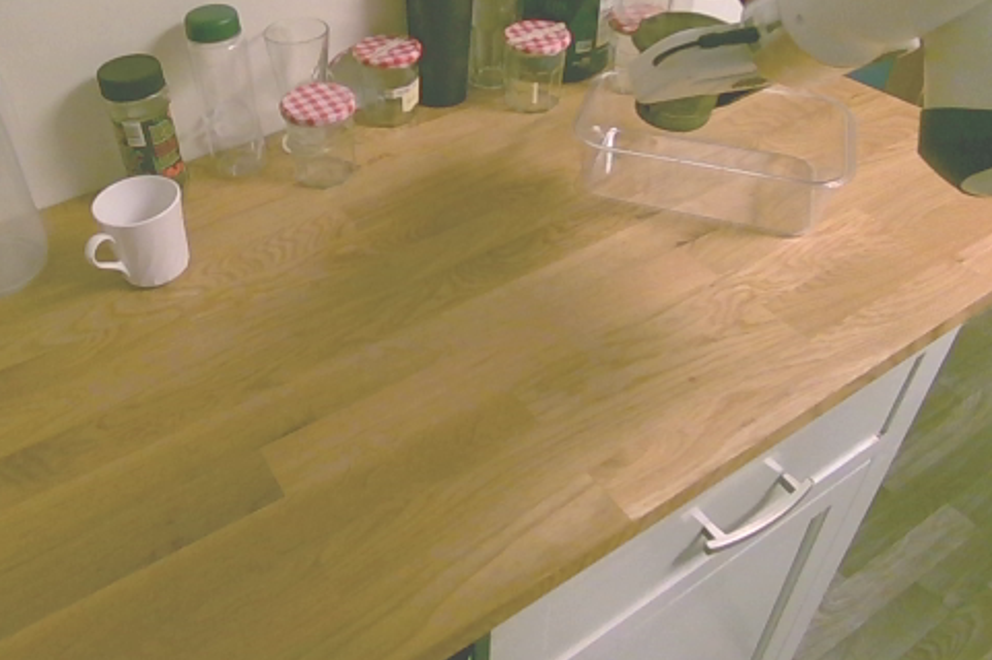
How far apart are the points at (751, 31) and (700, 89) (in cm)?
7.3
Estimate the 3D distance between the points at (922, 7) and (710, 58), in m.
0.143
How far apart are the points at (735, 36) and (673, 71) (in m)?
0.047
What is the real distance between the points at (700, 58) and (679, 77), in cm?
1.9
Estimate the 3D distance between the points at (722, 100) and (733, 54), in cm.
16.7
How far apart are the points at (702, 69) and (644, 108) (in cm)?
15.8
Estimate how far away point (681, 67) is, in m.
0.593
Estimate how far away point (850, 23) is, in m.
0.504
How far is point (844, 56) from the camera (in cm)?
53.8
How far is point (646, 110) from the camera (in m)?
0.742
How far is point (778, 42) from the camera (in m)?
0.559
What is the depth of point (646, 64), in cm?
62.3
